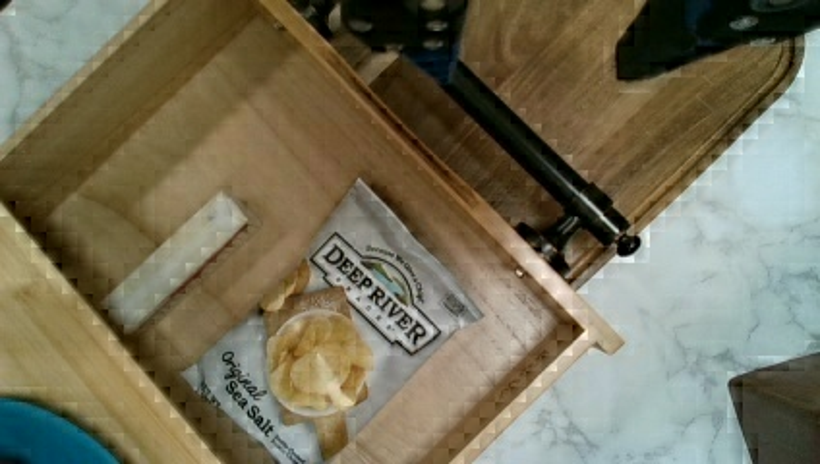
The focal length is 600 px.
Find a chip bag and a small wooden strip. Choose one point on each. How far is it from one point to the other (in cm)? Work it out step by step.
Chip bag: pixel (329, 327), depth ≈ 40.5 cm
Small wooden strip: pixel (175, 260), depth ≈ 42.1 cm
Difference across the image ≈ 12.0 cm
Depth difference = 42.1 - 40.5 = 1.6 cm
Total distance = √(difference across the image² + depth difference²) = √(12.0² + 1.6²) = 12.1 cm
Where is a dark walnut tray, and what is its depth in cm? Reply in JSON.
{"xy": [656, 124], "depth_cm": 45.0}
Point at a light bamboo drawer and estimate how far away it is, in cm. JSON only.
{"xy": [223, 145], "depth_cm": 46.5}
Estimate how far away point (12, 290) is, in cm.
35.1
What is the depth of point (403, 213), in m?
0.447
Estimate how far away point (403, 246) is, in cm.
42.2
